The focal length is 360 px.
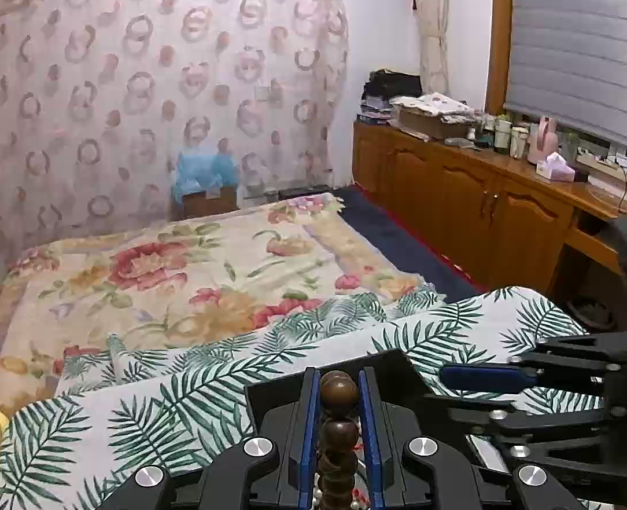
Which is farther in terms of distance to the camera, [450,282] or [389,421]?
[450,282]

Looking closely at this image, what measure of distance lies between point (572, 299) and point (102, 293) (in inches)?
72.50

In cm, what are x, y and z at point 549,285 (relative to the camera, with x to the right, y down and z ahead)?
(92.2, 9.9, 117.5)

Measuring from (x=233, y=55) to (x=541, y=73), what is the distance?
5.404 feet

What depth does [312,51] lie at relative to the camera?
1.875 m

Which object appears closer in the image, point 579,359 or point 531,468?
point 531,468

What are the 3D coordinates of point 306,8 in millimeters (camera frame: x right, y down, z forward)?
(-69, -1459, 1742)

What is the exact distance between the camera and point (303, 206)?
1426 millimetres

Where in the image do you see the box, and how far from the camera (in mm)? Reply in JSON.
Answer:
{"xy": [398, 365], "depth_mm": 267}

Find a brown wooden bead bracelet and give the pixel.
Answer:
[337, 445]

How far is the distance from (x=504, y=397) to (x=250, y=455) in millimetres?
301

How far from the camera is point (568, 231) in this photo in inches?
42.10

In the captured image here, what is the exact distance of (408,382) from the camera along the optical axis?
26.0cm

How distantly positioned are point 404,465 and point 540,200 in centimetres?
141.6

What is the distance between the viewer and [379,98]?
2033 mm

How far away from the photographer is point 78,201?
5.482 ft

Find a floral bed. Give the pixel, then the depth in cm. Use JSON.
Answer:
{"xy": [202, 277], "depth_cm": 99.5}

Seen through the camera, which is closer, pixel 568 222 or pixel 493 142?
pixel 568 222

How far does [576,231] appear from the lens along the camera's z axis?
3.407 ft

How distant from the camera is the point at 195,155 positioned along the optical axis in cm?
190.6
